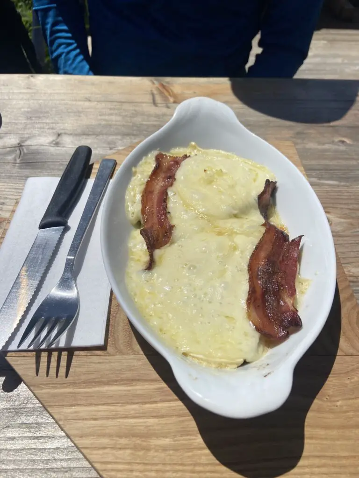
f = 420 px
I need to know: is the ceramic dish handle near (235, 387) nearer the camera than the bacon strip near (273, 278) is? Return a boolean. True
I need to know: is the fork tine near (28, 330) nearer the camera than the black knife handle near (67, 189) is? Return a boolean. True
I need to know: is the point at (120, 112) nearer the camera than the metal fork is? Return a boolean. False
